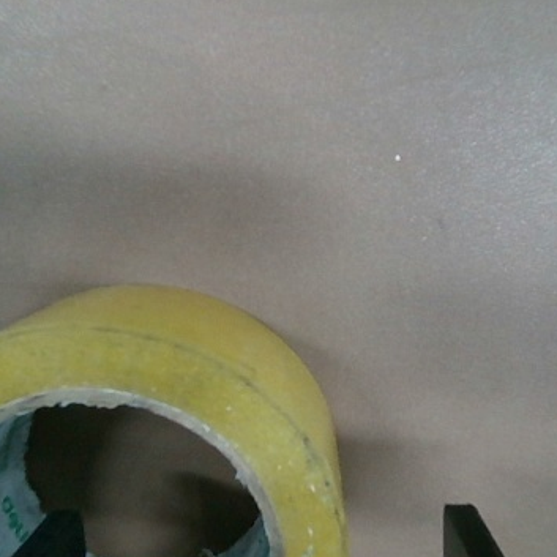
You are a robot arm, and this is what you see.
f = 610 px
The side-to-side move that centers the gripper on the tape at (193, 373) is 13 mm left.
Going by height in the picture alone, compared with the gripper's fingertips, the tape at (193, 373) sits higher.
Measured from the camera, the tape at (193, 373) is 128 mm away.
